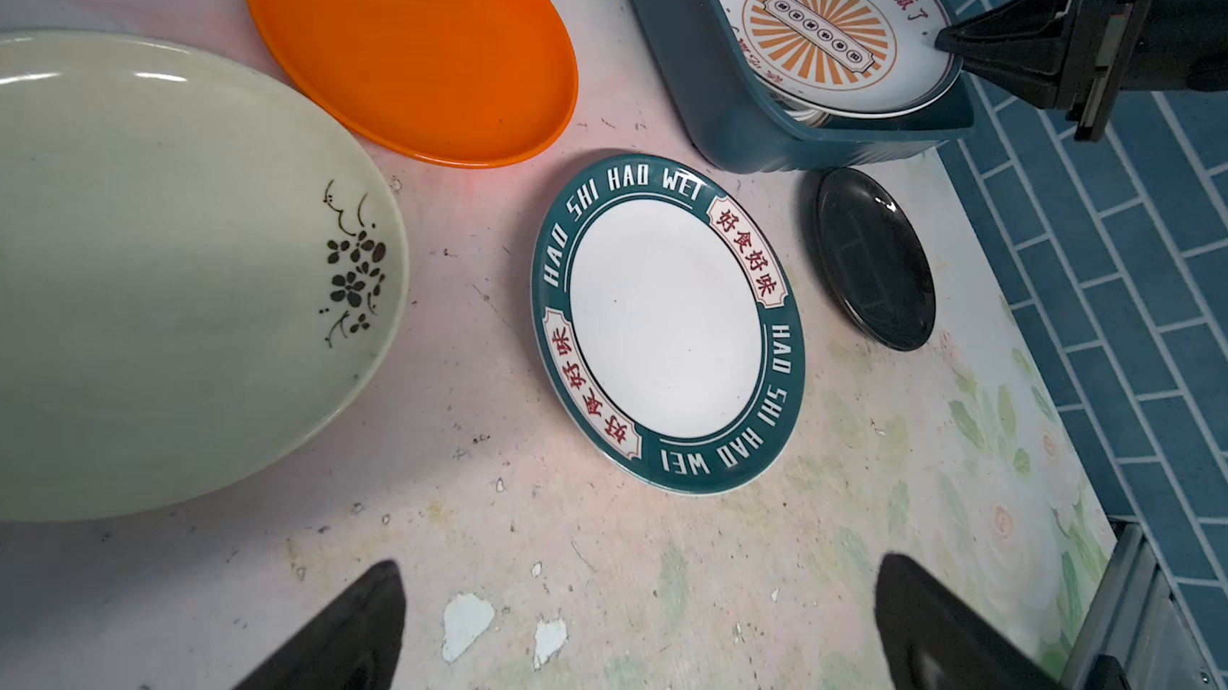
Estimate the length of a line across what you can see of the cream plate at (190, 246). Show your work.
Physical size: about 14.9 cm
Edges: (187, 48), (187, 498)
Apparent size = 498 - 48 = 450 px
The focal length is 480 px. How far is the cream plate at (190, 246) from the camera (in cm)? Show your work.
Distance = focal length * physical size / apparent size = 480 * 14.9 / 450 = 15.9 cm
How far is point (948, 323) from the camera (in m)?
0.46
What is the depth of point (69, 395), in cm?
14.8
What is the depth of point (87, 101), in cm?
16.4
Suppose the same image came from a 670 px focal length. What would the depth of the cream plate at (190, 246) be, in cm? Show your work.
Distance = focal length * physical size / apparent size = 670 * 14.9 / 450 = 22.2 cm
